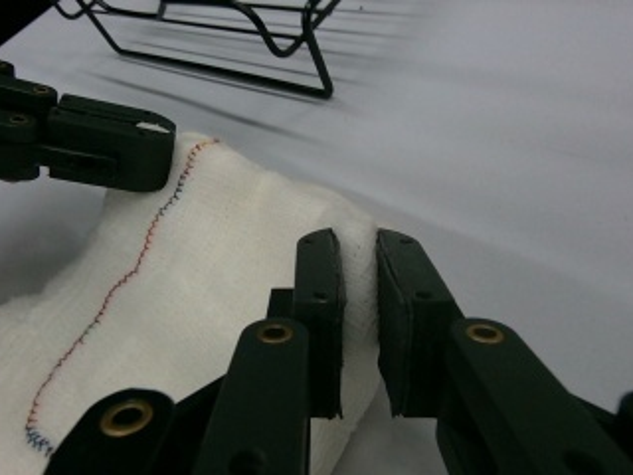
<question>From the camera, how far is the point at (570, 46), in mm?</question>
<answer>176 mm.</answer>
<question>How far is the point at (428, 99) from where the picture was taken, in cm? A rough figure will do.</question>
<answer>18 cm.</answer>
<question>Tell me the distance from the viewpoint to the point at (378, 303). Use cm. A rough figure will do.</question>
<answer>9 cm.</answer>
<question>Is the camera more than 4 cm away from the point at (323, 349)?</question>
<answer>Yes.</answer>
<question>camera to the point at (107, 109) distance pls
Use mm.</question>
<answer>158 mm.</answer>
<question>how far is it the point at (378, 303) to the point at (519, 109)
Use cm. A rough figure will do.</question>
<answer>12 cm.</answer>
